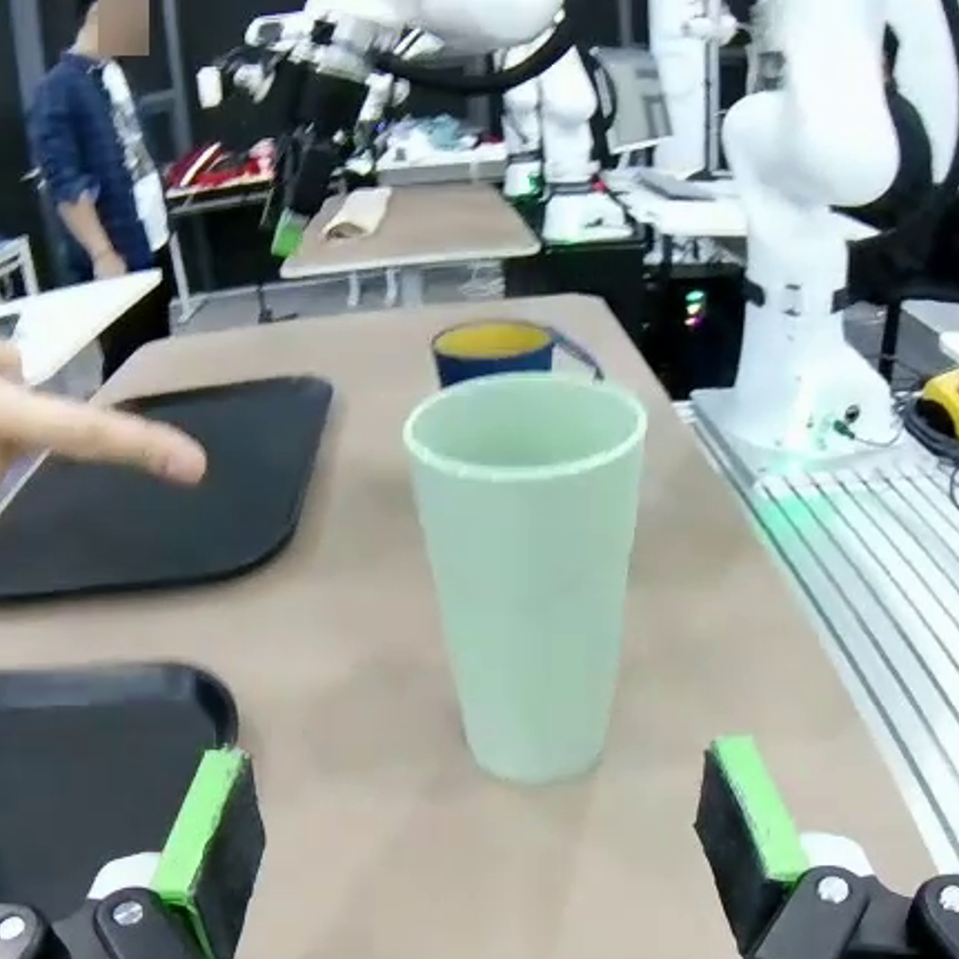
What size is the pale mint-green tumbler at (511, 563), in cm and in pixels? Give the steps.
Physical size ≈ 17.6 cm
Edges: (491, 772), (531, 371)
Size in pixels = sqrt((531 - 491)^2 + (772 - 371)^2) = 403 px
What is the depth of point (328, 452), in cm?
65.2
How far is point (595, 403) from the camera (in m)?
0.303
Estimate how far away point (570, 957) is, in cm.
27.5
